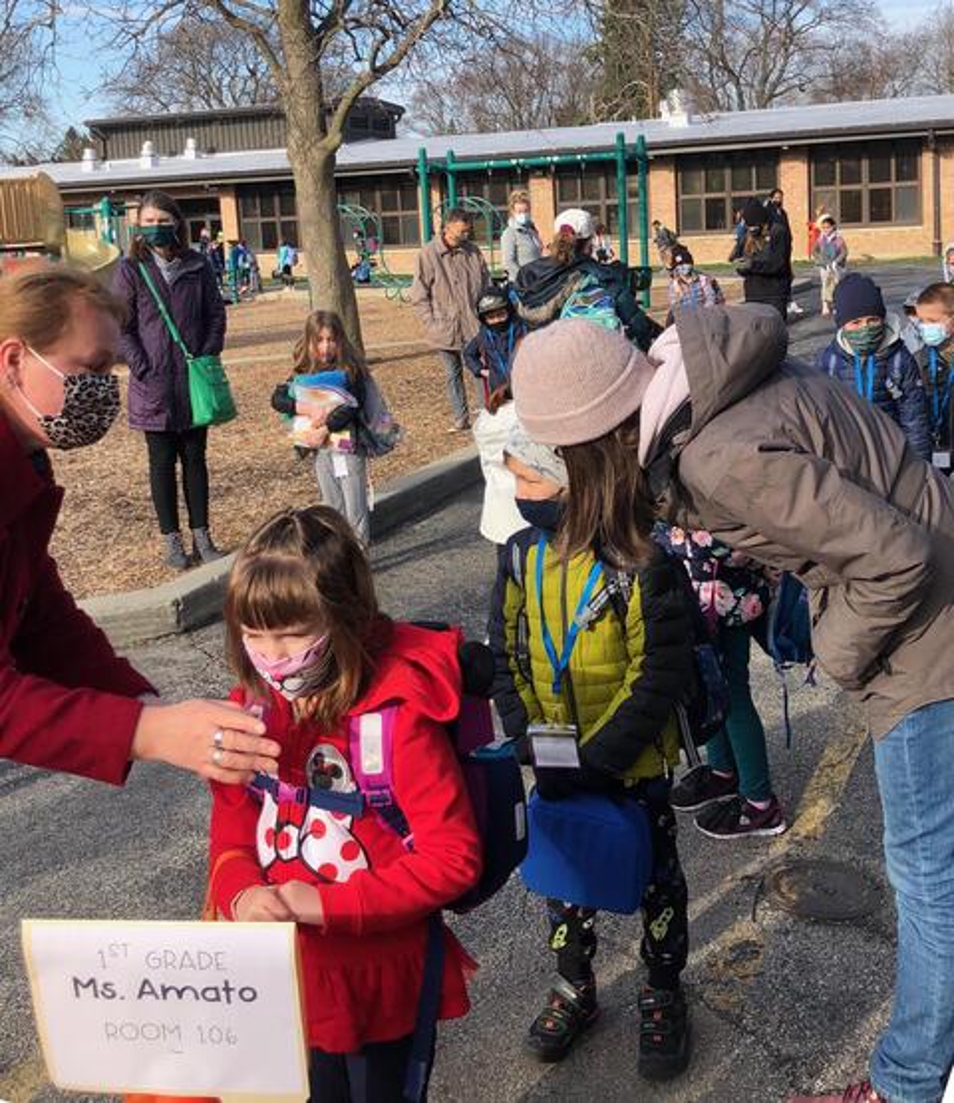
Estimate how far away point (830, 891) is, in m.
3.74
